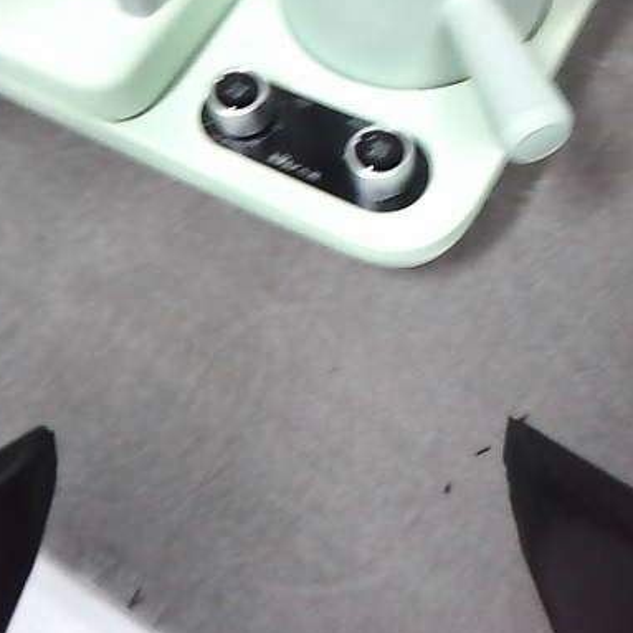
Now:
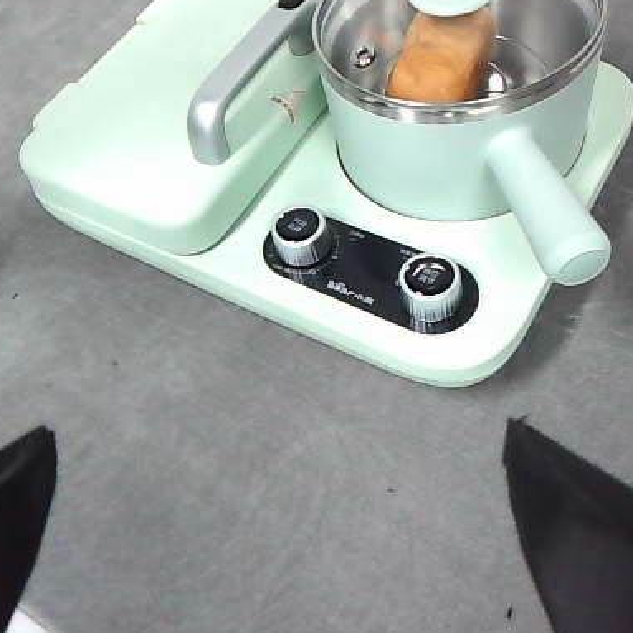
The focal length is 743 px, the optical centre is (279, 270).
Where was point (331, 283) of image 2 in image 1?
[275, 155]
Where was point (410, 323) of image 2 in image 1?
[359, 200]
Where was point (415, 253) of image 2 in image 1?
[365, 125]
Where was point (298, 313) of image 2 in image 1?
[238, 188]
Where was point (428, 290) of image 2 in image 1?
[379, 165]
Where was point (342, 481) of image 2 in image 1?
[283, 362]
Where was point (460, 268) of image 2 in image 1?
[413, 142]
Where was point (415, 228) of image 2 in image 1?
[366, 97]
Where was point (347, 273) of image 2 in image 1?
[292, 145]
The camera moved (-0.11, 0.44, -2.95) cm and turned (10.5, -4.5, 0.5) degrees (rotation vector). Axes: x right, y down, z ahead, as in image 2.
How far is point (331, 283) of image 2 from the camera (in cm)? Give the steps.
In image 1: (275, 155)
Lens distortion: small
With the camera's turn undone = (275, 155) rotated by (-10.5, 4.5, -0.5) degrees = (333, 292)
Disparity in y = 292 - 283 = 9 px, too small to triangulate
Estimated depth: about 43.0 cm
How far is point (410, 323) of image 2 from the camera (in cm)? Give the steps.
In image 1: (359, 200)
Lens distortion: small
With the camera's turn undone = (359, 200) rotated by (-10.5, 4.5, -0.5) degrees = (419, 336)
Disparity in y = 336 - 323 = 13 px
Pixels from centre = 336 - 270 = 66 px
Depth = (focal length * move down - pixels from centre * move ahead) / disparity = (743 * 0.44 - 66 * (-2.95)) / 13 = (326.92 - (-194.7)) / 13 = 521.62 / 13 = 40.1 cm
